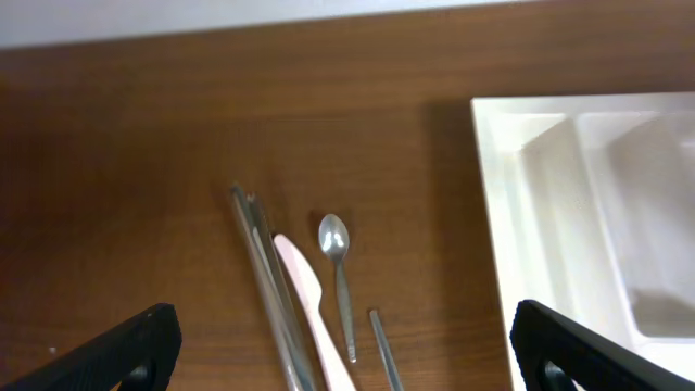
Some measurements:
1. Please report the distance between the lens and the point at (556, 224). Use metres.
Roughly 0.339 metres from the viewpoint.
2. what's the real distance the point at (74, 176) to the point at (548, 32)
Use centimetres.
It comes to 59.8 centimetres.
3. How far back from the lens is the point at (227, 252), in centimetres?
Estimated at 35.6 centimetres.
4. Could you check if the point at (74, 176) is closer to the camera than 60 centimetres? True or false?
true
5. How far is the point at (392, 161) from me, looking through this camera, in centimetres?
Around 38.3 centimetres.
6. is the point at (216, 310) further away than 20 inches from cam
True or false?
false
